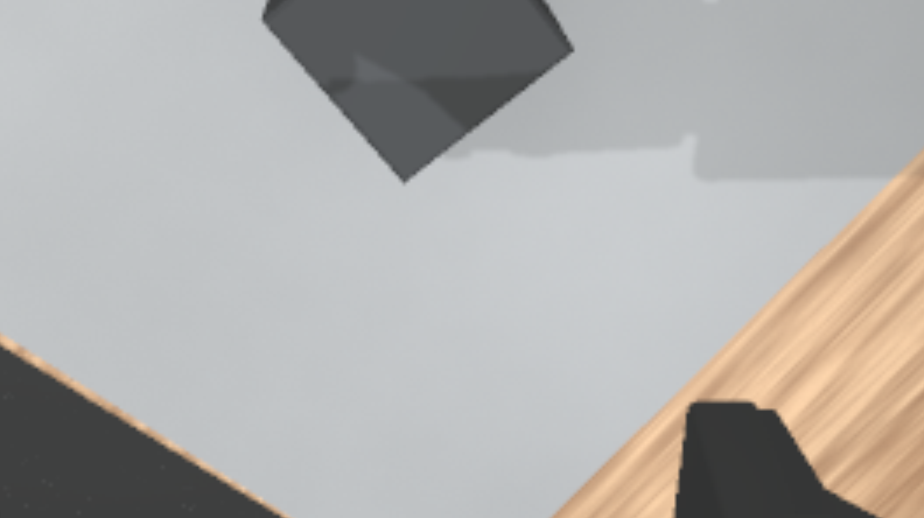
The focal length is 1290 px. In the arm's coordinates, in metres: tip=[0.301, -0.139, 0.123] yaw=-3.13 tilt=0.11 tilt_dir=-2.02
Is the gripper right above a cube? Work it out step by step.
Cube: at (414, 19)
Going straight down, the gripper lands at: (345, 160)
Gap right in the picture: about 0.013 m
Gap up in the picture: about 0.037 m
Picture right, in the arm's axes = (cos(yaw), sin(yaw)) = (cos(-3.13), sin(-3.13)) = (-1.000, -0.012)
Picture up, in the arm's axes = (-sin(yaw), cos(yaw)) = (0.012, -1.000)
Move = gap right * picture right + gap up * picture up = 0.013 * (-1.000, -0.012) + 0.037 * (0.012, -1.000) = (-0.013, -0.037) m
Target = tip + move = (0.301, -0.139) + (-0.013, -0.037) = (0.288, -0.176) m
Length of the move = sqrt((-0.013)^2 + (-0.037)^2) = 0.039 m
Lined up (within 0.02 m)? 0.039 >= 0.02, so no
